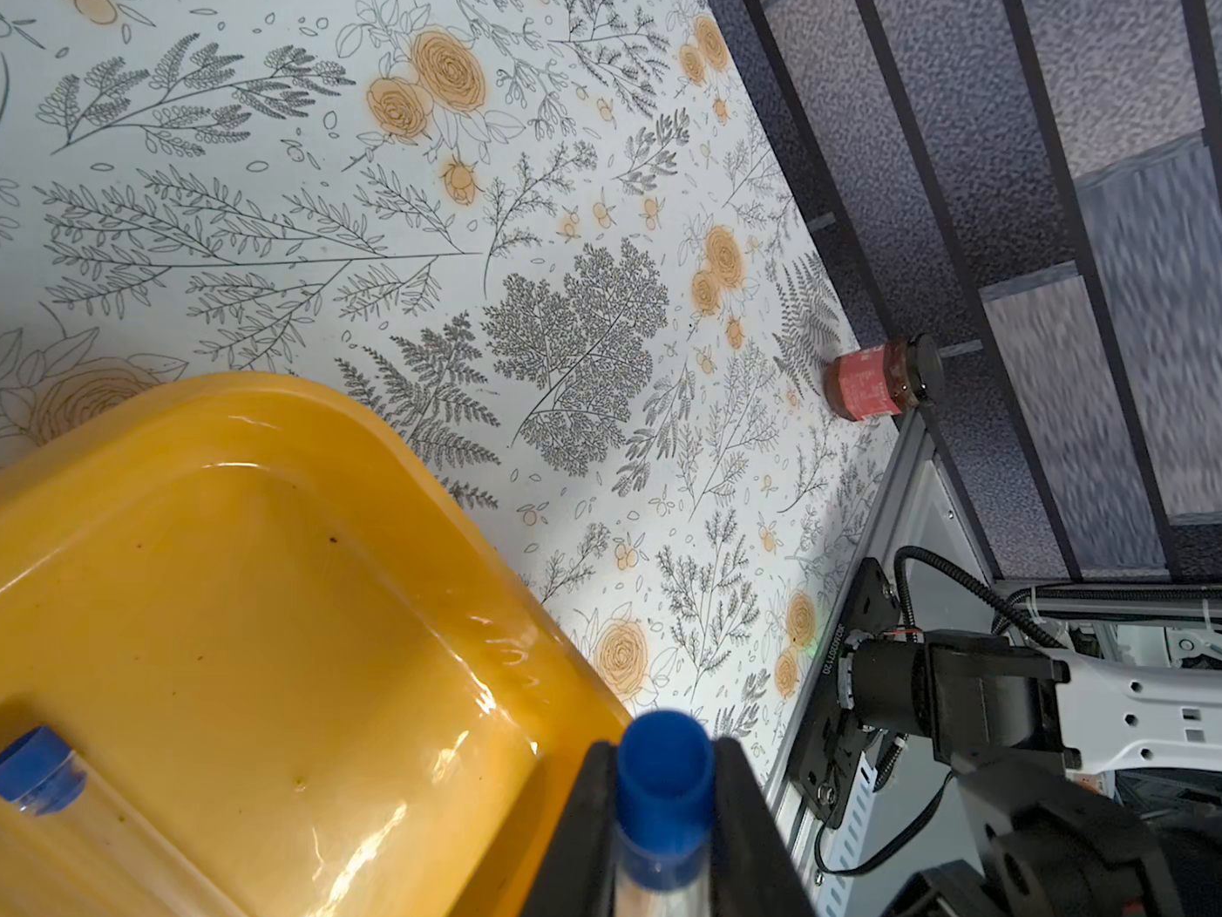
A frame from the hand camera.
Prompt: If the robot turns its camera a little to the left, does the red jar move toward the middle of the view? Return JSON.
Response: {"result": "no"}

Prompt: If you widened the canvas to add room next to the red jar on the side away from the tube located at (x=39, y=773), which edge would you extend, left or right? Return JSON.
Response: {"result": "right"}

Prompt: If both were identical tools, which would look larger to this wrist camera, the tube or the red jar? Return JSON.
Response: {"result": "the tube"}

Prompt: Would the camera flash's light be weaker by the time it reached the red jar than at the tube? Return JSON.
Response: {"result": "yes"}

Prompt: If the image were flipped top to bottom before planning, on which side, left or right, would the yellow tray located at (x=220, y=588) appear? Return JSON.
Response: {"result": "left"}

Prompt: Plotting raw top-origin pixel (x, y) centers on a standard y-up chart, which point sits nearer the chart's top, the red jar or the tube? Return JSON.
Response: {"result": "the tube"}

